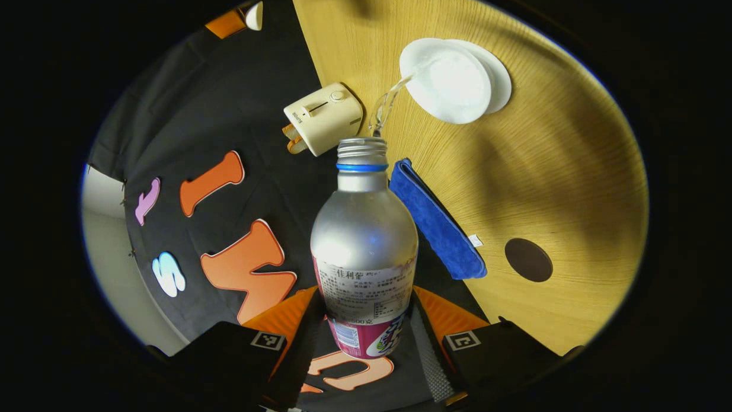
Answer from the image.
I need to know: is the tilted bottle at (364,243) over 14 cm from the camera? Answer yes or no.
No.
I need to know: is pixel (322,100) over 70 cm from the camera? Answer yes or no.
No.
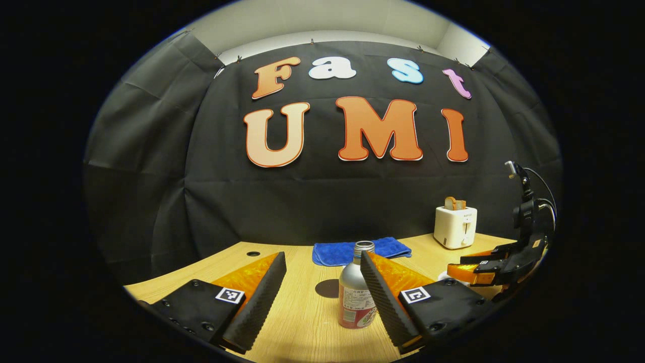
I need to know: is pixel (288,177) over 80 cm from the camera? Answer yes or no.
No.
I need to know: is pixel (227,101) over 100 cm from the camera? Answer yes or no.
No.
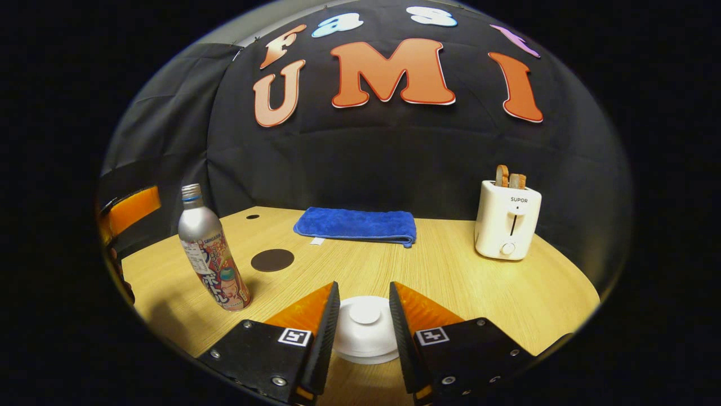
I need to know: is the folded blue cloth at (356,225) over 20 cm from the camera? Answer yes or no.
Yes.
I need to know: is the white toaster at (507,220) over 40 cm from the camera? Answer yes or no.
No.
